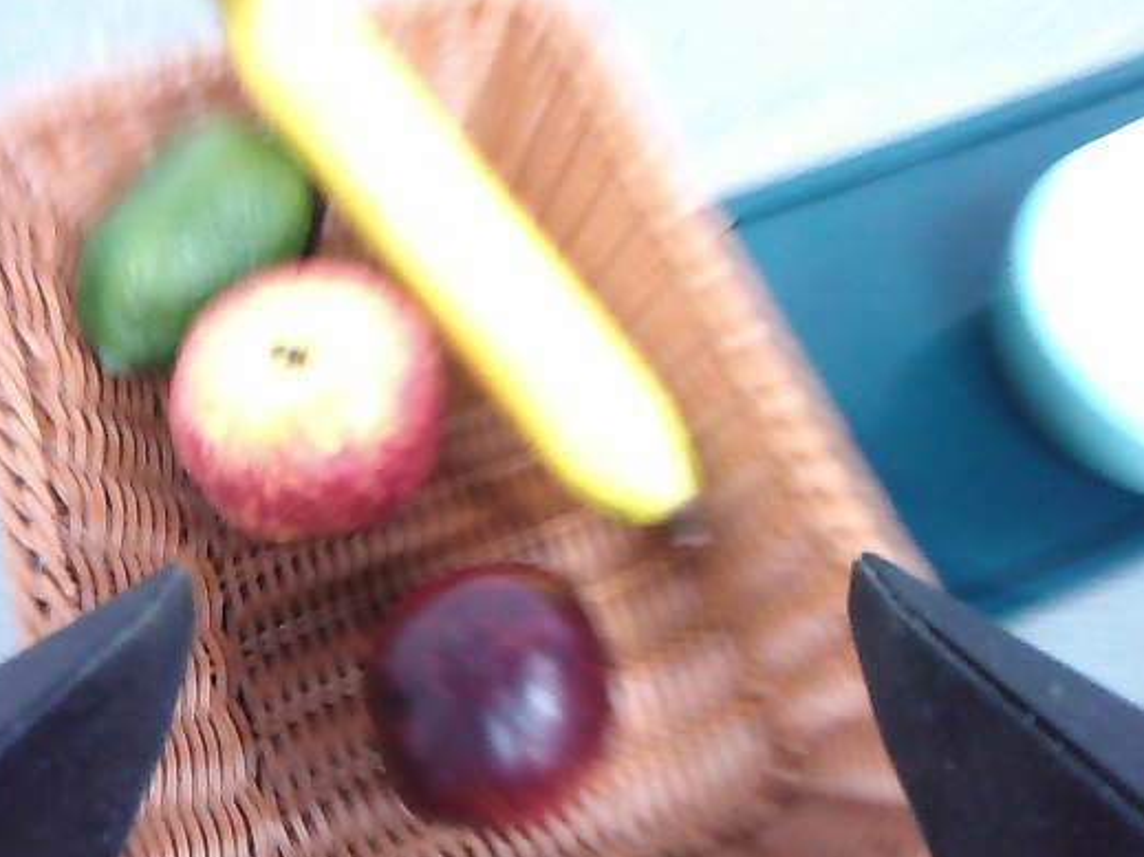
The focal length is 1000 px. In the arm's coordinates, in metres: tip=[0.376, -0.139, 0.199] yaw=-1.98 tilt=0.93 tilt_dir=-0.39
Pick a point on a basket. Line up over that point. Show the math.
Basket: pixel (746, 763)
Where the gripper would land: (549, 771)
Error right in the picture ≈ 0.053 m
Error up in the picture ≈ 0.011 m
Picture right, in the arm's axes = (cos(yaw), sin(yaw)) = (cos(-1.98), sin(-1.98)) = (-0.398, -0.917)
Picture up, in the arm's axes = (-sin(yaw), cos(yaw)) = (0.917, -0.398)
Move = error right × picture right + error up × picture up = 0.053 × (-0.398, -0.917) + 0.011 × (0.917, -0.398) = (-0.011, -0.053) m
Goal = tip + move = (0.376, -0.139) + (-0.011, -0.053) = (0.365, -0.192) m
Length of the move = √((-0.011)² + (-0.053)²) = 0.054 m
Lined up to begin with (within 0.02 m)? 0.054 ≥ 0.02, so no
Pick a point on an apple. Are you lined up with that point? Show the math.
Apple: pixel (311, 373)
Where the gripper would land: (549, 771)
Error right in the picture ≈ -0.056 m
Error up in the picture ≈ 0.087 m
Picture right, in the arm's axes = (cos(yaw), sin(yaw)) = (cos(-1.98), sin(-1.98)) = (-0.398, -0.917)
Picture up, in the arm's axes = (-sin(yaw), cos(yaw)) = (0.917, -0.398)
Move = error right × picture right + error up × picture up = -0.056 × (-0.398, -0.917) + 0.087 × (0.917, -0.398) = (0.102, 0.017) m
Goal = tip + move = (0.376, -0.139) + (0.102, 0.017) = (0.478, -0.122) m
Length of the move = √(0.102² + 0.017²) = 0.103 m
Lined up (within 0.02 m)? 0.103 ≥ 0.02, so no
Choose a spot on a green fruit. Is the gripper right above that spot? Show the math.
Green fruit: pixel (223, 203)
Where the gripper would land: (549, 771)
Error right in the picture ≈ -0.090 m
Error up in the picture ≈ 0.150 m
Picture right, in the arm's axes = (cos(yaw), sin(yaw)) = (cos(-1.98), sin(-1.98)) = (-0.398, -0.917)
Picture up, in the arm's axes = (-sin(yaw), cos(yaw)) = (0.917, -0.398)
Move = error right × picture right + error up × picture up = -0.090 × (-0.398, -0.917) + 0.150 × (0.917, -0.398) = (0.173, 0.023) m
Goal = tip + move = (0.376, -0.139) + (0.173, 0.023) = (0.549, -0.116) m
Length of the move = √(0.173² + 0.023²) = 0.175 m
Lined up (within 0.02 m)? 0.175 ≥ 0.02, so no
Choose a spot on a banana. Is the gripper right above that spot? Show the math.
Banana: pixel (320, 71)
Where the gripper would land: (549, 771)
Error right in the picture ≈ -0.060 m
Error up in the picture ≈ 0.177 m
Picture right, in the arm's axes = (cos(yaw), sin(yaw)) = (cos(-1.98), sin(-1.98)) = (-0.398, -0.917)
Picture up, in the arm's axes = (-sin(yaw), cos(yaw)) = (0.917, -0.398)
Move = error right × picture right + error up × picture up = -0.060 × (-0.398, -0.917) + 0.177 × (0.917, -0.398) = (0.186, -0.015) m
Goal = tip + move = (0.376, -0.139) + (0.186, -0.015) = (0.562, -0.154) m
Length of the move = √(0.186² + (-0.015)²) = 0.187 m
Lined up (within 0.02 m)? 0.187 ≥ 0.02, so no
